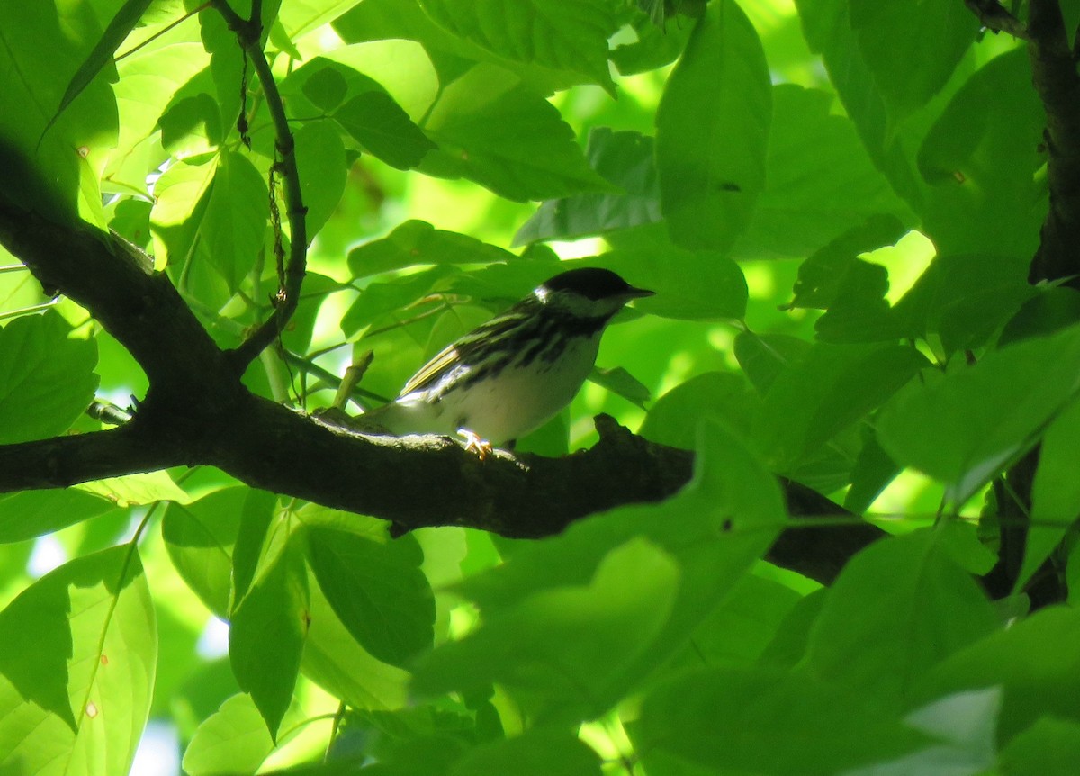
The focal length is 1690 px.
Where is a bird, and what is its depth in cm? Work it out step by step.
Position in the image: (511, 365)
Edge pixels: (374, 431), (643, 289)
Size in the image = sqrt((643 - 374)**2 + (431 - 289)**2) = 304 px
Real size ~ 8.8 cm
Depth = focal length * real size / size in the image = 1690 * 8.8 / 304 = 48.9 cm
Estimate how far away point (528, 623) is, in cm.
22.4
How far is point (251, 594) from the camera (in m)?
0.32
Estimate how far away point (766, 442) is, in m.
0.30
